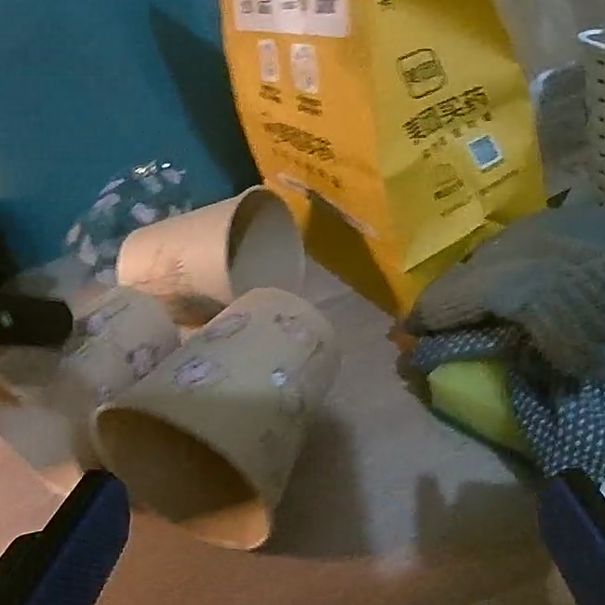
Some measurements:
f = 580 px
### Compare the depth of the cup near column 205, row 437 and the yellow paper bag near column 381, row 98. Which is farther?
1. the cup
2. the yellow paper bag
2

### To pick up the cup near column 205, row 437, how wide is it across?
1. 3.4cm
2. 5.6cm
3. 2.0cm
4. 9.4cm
2

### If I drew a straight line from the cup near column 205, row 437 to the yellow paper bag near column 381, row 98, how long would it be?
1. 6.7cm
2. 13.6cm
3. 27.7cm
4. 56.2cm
2

